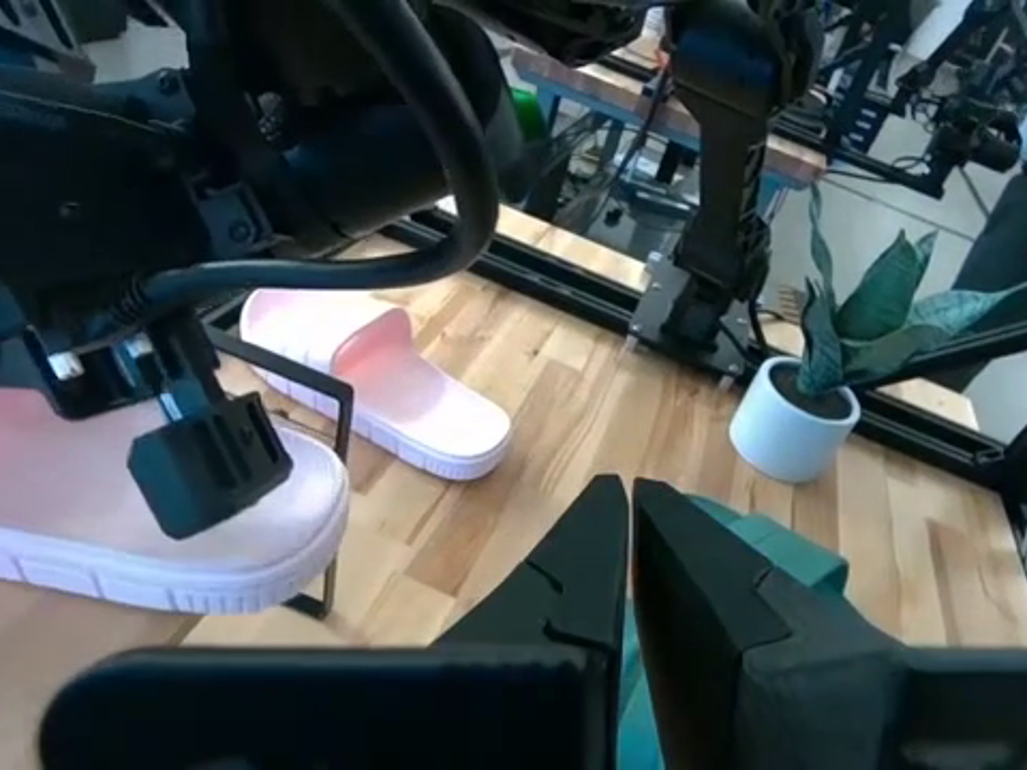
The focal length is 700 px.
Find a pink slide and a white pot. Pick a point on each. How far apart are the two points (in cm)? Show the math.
Pink slide: pixel (426, 418), depth ≈ 53.0 cm
White pot: pixel (788, 439), depth ≈ 61.2 cm
Difference across the image ≈ 30.2 cm
Depth difference = 61.2 - 53.0 = 8.2 cm
Total distance = sqrt(difference across the image^2 + depth difference^2) = sqrt(30.2^2 + 8.2^2) = 31.3 cm
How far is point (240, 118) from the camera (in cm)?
17.0
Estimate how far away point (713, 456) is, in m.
0.637
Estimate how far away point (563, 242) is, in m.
0.872
